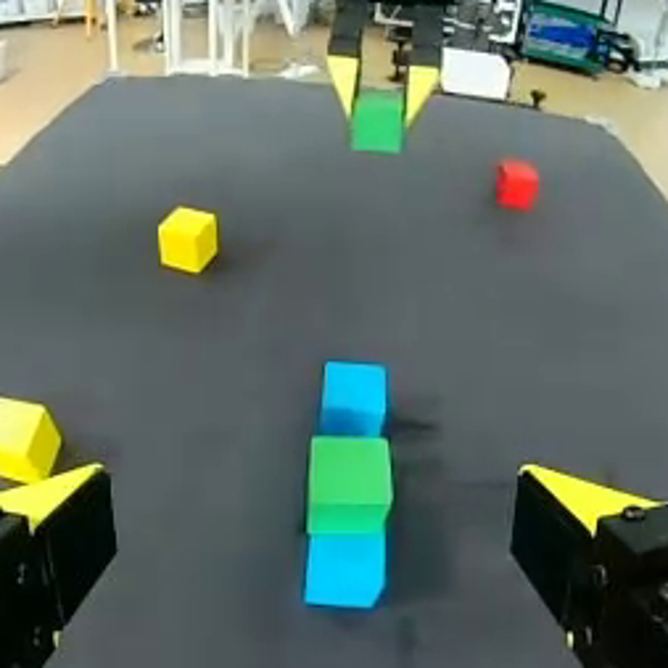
Let's figure out how wide the green cube at (349, 495) is. [cm] Answer: 3.0
Of the green cube at (349, 495) and the yellow cube at (19, 436), which sits deeper in the scene? Answer: yellow cube
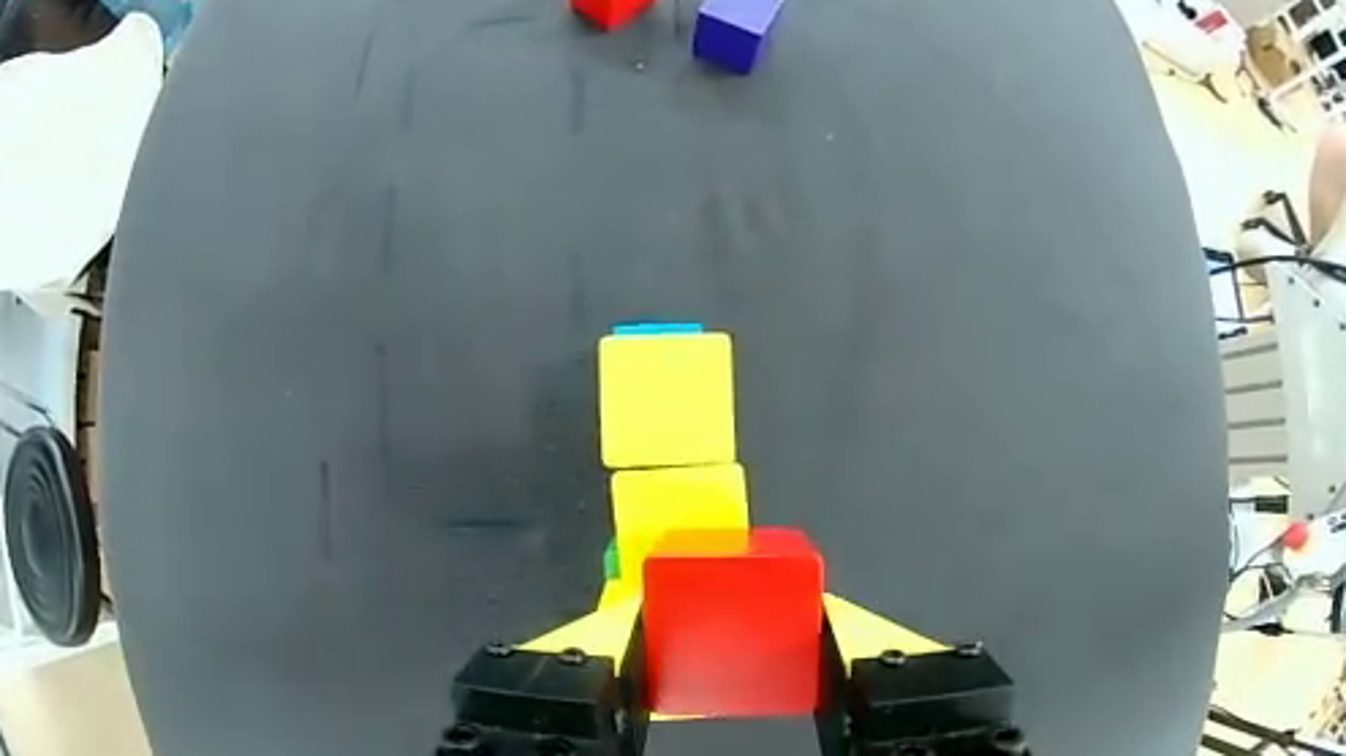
Let's figure out how wide the yellow cube at (664, 384) is. [cm] Answer: 3.0
Of the yellow cube at (664, 384) and the purple cube at (738, 17), which sits deeper in the scene? Answer: purple cube
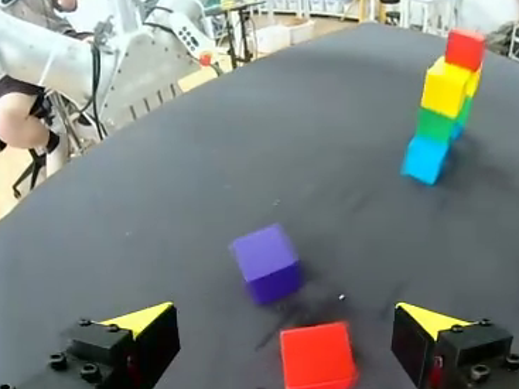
Of the purple cube at (263, 252) and the small solid green cube at (436, 128), which sits deeper in the scene? Answer: small solid green cube
